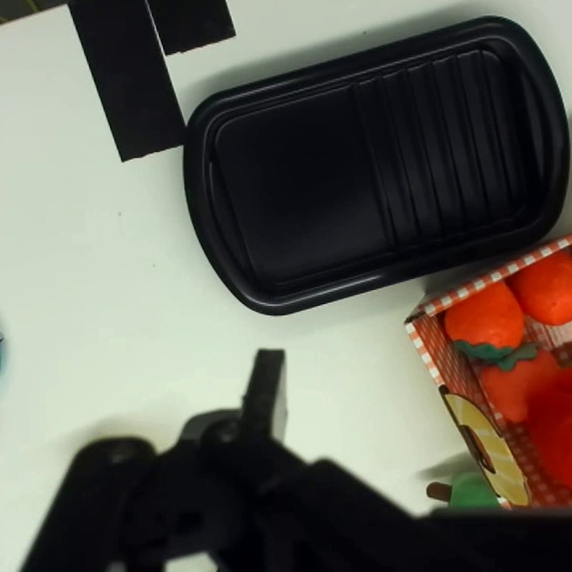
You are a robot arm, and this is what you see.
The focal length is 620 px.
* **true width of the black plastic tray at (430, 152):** 16 cm
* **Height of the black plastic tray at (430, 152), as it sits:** 3 cm
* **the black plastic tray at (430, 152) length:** 26 cm
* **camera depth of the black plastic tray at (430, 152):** 44 cm
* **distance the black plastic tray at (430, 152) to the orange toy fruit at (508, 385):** 17 cm
